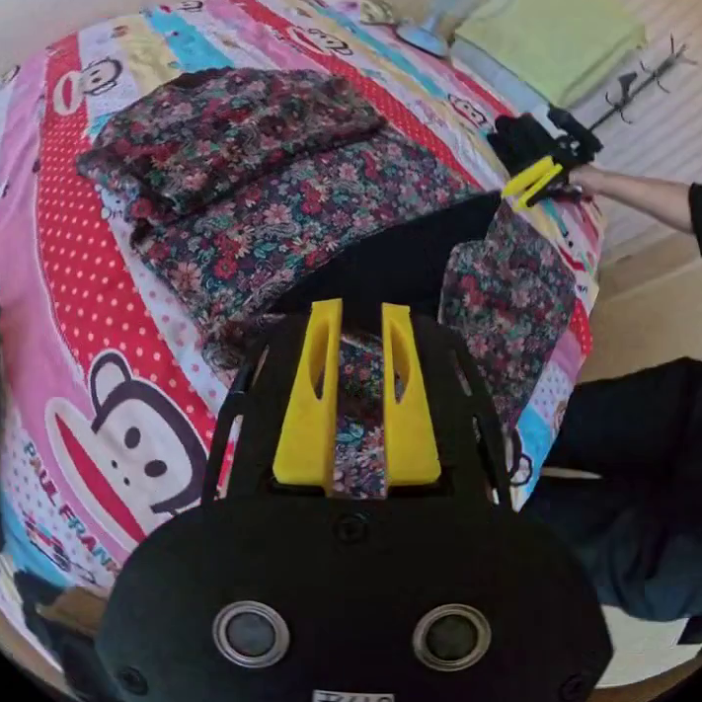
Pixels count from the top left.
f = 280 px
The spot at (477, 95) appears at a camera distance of 27 in.
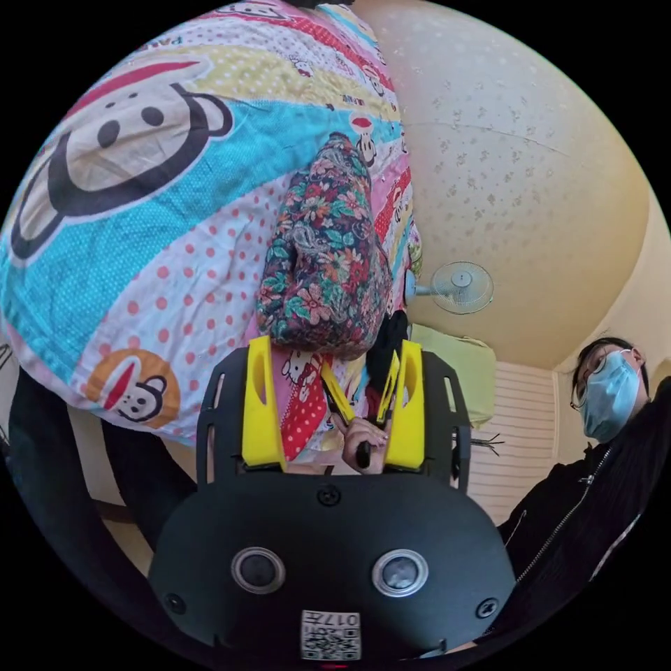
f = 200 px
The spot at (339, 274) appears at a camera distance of 7 in.
